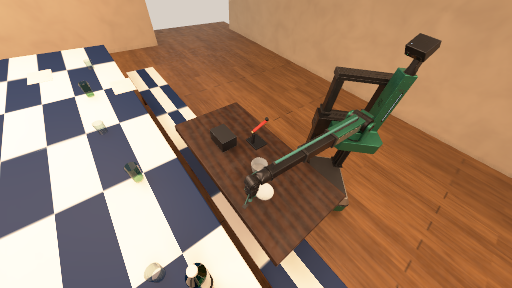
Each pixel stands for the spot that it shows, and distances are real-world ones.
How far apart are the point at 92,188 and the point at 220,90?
2.540 metres

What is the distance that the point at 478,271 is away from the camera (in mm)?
1630

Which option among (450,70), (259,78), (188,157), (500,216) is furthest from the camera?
(259,78)

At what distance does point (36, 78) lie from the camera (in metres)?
1.754

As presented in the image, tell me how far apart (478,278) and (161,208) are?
2.623 m

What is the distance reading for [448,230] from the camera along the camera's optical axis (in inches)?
73.30

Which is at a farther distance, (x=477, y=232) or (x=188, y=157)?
(x=477, y=232)

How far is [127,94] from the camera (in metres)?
1.696

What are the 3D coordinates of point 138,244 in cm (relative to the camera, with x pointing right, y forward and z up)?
(-56.5, 89.1, -48.3)

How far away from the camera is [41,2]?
9.836 ft

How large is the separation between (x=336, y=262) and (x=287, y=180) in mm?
1002

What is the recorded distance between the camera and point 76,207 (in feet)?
3.233

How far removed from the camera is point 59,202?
3.269 ft

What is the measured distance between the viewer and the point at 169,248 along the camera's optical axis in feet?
2.919

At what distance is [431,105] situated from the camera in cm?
271.7

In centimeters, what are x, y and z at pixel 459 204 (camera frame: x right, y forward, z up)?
(227.8, 207.6, -67.7)

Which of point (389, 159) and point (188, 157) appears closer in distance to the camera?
point (188, 157)

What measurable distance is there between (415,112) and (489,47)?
101.1 cm

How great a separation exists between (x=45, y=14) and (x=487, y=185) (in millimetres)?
6956

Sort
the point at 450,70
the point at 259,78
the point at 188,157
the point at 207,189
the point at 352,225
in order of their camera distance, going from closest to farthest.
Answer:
the point at 207,189 < the point at 188,157 < the point at 352,225 < the point at 450,70 < the point at 259,78

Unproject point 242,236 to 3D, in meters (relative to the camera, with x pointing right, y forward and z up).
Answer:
(-0.092, 1.258, -0.628)

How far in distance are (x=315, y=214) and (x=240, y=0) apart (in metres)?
5.613
